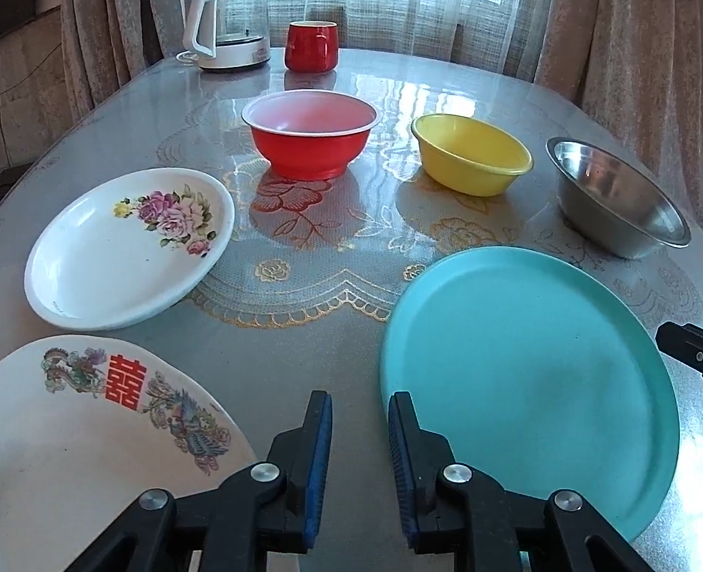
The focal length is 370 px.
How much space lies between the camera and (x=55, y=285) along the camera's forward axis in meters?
0.184

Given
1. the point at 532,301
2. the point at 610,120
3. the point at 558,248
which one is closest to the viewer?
the point at 532,301

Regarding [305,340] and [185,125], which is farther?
[185,125]

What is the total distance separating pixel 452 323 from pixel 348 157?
15.9 centimetres

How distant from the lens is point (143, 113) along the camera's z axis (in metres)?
0.408

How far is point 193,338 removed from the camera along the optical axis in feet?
0.613

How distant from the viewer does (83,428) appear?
0.407 feet

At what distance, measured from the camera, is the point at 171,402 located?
0.125 meters

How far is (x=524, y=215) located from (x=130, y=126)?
0.468m

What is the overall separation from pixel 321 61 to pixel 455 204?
397 mm

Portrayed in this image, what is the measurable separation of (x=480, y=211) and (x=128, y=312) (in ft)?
0.888

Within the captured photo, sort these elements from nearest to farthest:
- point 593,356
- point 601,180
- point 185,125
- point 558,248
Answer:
point 593,356, point 558,248, point 601,180, point 185,125

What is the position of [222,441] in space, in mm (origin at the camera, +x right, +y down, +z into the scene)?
(-46, 55, 117)

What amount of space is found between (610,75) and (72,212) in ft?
3.809

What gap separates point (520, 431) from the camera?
0.536 ft

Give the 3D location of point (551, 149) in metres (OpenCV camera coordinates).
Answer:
(0.189, -0.132, 0.295)

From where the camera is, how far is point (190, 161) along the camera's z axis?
31.5 cm

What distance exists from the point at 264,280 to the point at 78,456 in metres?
0.147

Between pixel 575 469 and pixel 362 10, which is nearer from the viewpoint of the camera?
pixel 575 469

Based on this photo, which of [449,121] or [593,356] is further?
[449,121]

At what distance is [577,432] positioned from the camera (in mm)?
162

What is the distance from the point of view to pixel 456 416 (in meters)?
0.167

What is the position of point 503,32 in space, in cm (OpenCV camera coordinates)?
(46.3, -79.2, 86.8)
